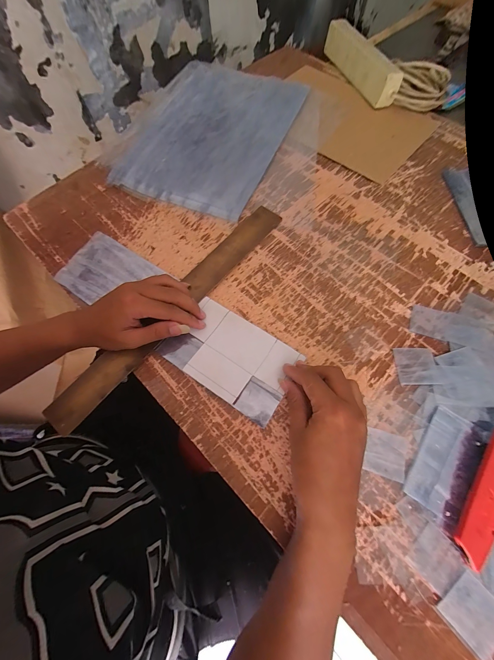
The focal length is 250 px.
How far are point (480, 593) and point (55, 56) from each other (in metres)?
1.219

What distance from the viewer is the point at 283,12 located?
89.9cm

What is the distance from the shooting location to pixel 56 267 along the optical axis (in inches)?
16.28

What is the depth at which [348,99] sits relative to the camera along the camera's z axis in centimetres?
54.1

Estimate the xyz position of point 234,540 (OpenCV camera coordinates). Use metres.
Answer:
(-0.021, 0.343, 0.411)

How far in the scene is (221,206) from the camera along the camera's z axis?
430 millimetres

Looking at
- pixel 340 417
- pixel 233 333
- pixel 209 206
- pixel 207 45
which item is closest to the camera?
pixel 340 417

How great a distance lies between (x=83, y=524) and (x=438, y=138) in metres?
0.823

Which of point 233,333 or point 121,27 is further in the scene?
point 121,27

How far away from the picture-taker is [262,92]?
531 mm

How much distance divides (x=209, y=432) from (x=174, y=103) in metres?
0.648

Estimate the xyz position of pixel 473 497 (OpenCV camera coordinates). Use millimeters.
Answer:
(231, 170, 257)

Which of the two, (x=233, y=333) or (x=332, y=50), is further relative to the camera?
(x=332, y=50)

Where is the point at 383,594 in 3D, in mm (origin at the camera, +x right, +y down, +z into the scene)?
(133, 257, 245)

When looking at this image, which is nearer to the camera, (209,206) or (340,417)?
(340,417)

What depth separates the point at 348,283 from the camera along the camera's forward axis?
14.76 inches

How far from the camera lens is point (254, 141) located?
47.6 cm

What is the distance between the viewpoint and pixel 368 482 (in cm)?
28.1

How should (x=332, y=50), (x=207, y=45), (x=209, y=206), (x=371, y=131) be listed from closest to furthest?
(x=209, y=206), (x=371, y=131), (x=332, y=50), (x=207, y=45)

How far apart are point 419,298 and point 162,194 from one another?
0.453 metres

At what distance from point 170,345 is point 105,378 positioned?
0.298ft

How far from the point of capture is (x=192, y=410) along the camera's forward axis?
31.8 cm

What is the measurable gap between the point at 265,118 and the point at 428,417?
1.909ft
